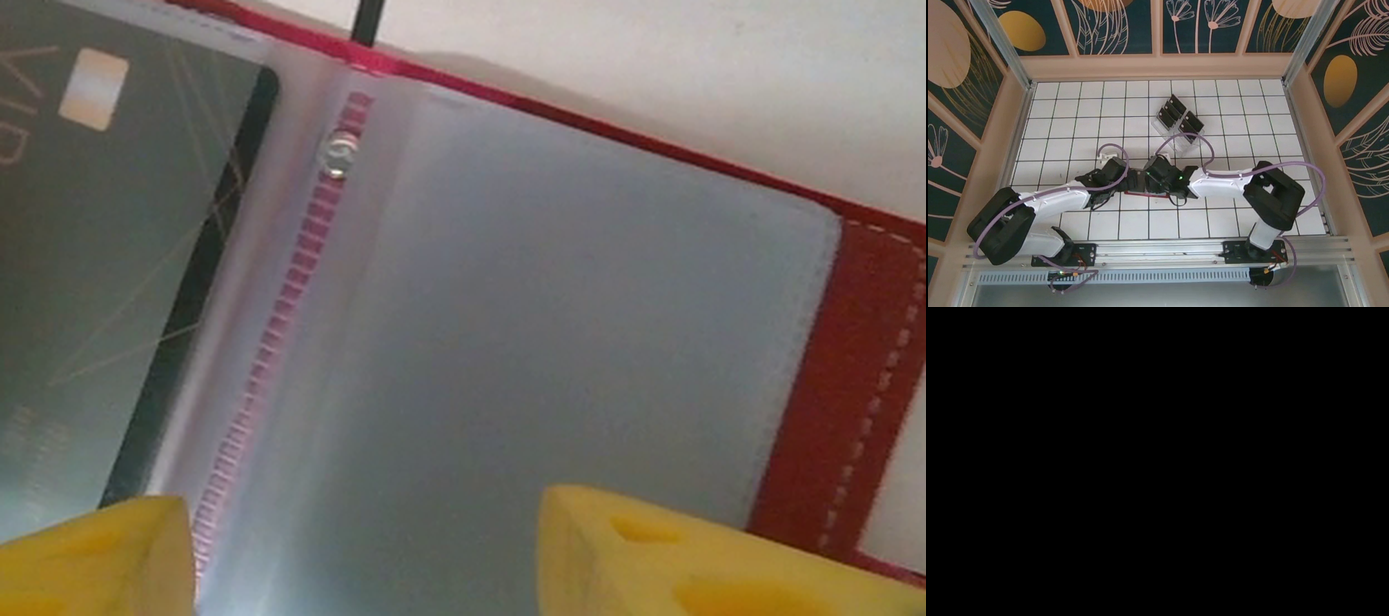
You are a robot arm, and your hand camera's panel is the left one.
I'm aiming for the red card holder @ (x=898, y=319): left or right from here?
right
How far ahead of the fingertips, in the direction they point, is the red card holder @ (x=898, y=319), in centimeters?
2.4 centimeters
